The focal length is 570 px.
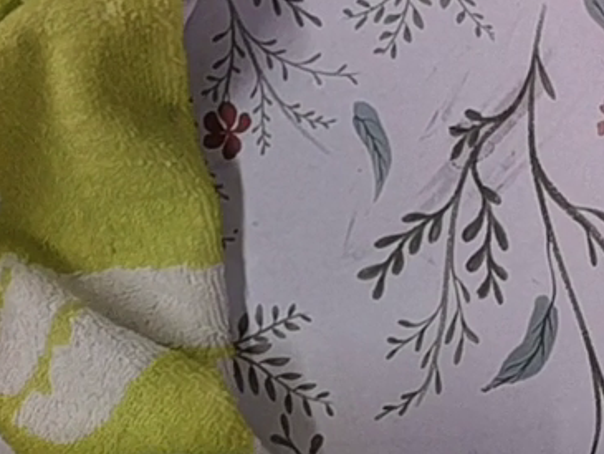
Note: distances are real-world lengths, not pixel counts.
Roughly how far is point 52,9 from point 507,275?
0.408ft

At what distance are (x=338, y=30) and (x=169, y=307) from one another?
8.4 cm

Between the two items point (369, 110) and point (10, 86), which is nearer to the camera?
point (10, 86)

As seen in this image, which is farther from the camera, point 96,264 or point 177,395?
point 96,264

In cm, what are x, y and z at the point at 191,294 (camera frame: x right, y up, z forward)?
(-2.8, -1.7, 14.0)

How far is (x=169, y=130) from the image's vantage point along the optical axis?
13.6 cm

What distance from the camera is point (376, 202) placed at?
5.49 inches

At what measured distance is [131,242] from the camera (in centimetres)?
14.5

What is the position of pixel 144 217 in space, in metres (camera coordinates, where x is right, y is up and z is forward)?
(-0.041, 0.003, 0.143)

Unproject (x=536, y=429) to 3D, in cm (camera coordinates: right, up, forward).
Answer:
(6.0, -5.1, 12.9)

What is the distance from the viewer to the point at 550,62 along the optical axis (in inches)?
5.21

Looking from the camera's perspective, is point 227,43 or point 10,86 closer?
point 10,86

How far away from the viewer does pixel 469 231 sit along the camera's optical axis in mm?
135

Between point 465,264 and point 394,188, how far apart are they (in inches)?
1.02

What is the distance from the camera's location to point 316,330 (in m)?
0.141

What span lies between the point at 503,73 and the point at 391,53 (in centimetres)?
2.9

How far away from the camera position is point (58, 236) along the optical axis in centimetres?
14.9

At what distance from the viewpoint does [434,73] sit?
0.453ft

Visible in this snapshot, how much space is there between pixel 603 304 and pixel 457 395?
0.044 m

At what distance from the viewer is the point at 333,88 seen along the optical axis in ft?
0.468
